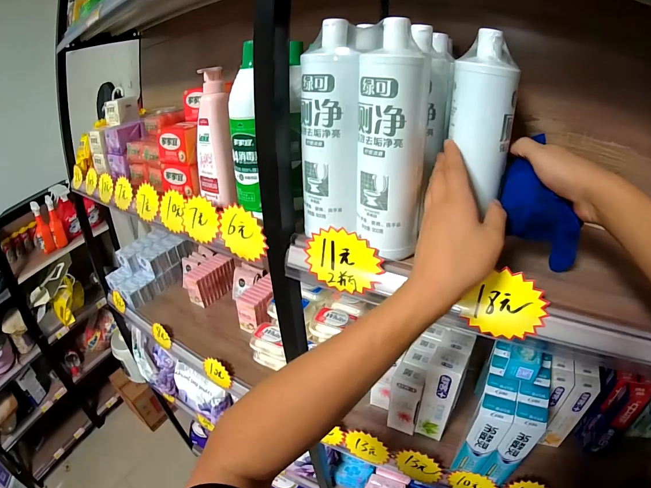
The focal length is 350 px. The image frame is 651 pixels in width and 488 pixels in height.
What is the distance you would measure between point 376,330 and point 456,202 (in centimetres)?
13.5

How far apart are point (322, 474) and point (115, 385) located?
1679 millimetres

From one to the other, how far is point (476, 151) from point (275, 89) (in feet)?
0.760

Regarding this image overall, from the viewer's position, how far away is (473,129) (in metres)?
0.335

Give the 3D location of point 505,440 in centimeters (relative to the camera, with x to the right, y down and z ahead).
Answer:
(25.7, 29.7, 41.7)

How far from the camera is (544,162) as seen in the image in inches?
11.50

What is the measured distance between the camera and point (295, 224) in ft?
1.533

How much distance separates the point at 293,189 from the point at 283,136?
0.077 m

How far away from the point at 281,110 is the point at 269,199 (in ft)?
0.359

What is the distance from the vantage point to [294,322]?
1.760ft

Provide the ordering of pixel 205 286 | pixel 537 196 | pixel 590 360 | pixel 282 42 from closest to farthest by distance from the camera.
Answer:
pixel 537 196, pixel 282 42, pixel 590 360, pixel 205 286

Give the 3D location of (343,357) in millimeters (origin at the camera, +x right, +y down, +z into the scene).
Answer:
(13, 93, 280)

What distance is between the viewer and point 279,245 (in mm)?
456

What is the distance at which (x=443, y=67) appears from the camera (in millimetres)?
355

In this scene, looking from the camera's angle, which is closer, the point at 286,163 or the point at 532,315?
the point at 532,315

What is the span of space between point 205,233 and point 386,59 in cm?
37.1

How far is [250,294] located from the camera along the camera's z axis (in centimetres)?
89.6

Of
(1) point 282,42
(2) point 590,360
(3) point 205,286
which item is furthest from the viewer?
(3) point 205,286

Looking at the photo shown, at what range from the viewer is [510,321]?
1.076 ft

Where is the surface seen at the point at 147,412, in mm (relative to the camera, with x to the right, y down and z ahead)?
(-1089, 962, 1721)

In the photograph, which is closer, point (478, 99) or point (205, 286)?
point (478, 99)

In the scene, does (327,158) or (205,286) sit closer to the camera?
(327,158)

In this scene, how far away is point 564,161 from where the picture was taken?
0.877ft
